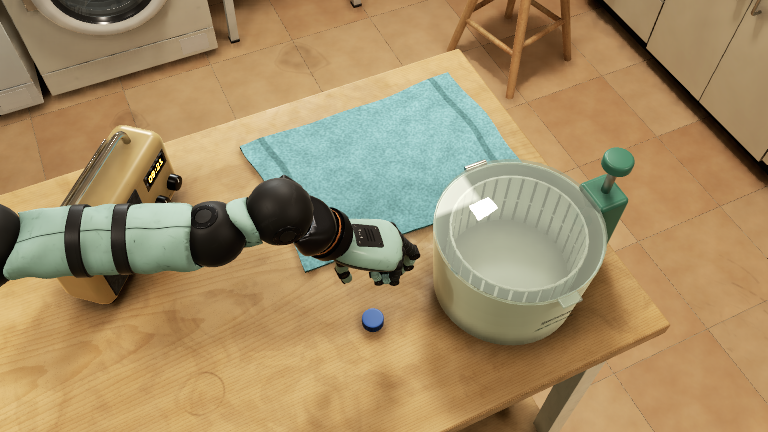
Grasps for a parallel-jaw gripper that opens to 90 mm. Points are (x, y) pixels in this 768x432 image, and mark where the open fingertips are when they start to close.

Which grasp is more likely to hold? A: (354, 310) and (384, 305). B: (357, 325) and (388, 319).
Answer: B

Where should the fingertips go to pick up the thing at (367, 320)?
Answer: [[355, 321], [390, 321]]

